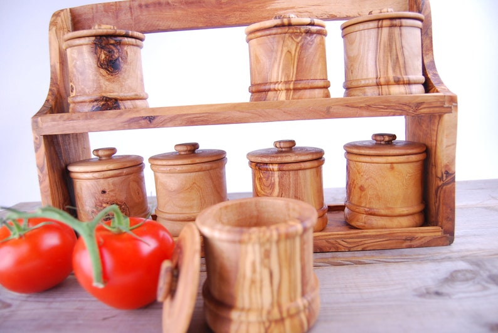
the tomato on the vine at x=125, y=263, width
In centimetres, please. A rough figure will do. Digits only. 6
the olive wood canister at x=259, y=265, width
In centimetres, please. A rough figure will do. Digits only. 6
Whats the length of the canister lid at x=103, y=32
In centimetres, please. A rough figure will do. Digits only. 6
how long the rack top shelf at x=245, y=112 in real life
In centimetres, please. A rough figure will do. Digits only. 32
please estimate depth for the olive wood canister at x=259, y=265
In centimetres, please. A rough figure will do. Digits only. 35
